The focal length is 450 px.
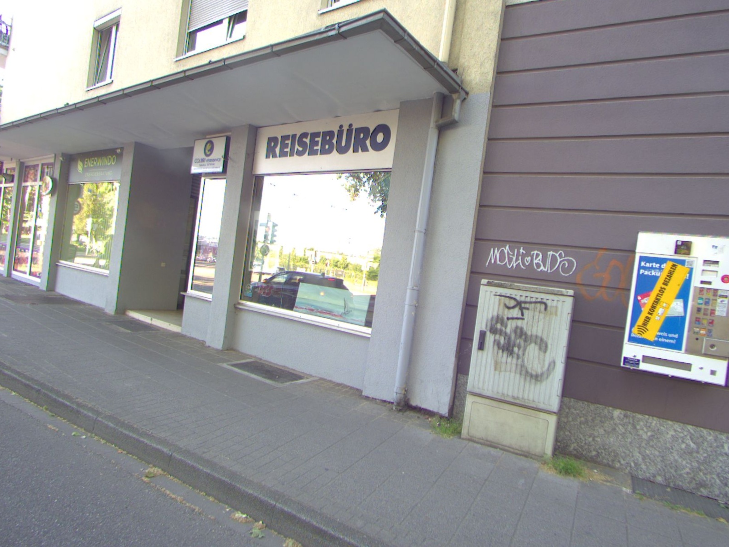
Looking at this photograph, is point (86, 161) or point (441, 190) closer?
point (441, 190)

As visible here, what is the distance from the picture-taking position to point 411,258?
15.3ft

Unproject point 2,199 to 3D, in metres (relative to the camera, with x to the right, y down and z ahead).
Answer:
(-10.83, -2.12, 13.62)

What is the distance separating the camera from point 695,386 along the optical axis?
3.43 m

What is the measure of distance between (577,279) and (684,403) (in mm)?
1213

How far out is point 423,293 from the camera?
456 cm

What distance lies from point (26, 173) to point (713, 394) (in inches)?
611

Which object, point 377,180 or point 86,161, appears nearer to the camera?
point 377,180

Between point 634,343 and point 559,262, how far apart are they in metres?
0.88

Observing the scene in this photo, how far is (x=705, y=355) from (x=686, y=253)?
726mm

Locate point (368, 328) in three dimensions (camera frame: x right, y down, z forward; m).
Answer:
(0.05, 0.64, 5.47)

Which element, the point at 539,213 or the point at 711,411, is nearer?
the point at 711,411

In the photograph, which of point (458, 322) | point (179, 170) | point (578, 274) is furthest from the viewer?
point (179, 170)

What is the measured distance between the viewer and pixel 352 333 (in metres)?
5.24

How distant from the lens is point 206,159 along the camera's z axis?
23.2ft

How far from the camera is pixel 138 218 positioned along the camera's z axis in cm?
870

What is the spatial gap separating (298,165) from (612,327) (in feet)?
13.6

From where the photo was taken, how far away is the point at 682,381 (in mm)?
3477

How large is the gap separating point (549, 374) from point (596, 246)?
114cm

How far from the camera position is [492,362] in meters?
3.87

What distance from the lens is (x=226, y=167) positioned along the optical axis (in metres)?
6.81

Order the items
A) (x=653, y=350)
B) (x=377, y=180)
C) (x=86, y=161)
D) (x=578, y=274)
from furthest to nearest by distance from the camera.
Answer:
(x=86, y=161), (x=377, y=180), (x=578, y=274), (x=653, y=350)

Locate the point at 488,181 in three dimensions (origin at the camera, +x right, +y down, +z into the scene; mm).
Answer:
(1186, -845, 4311)
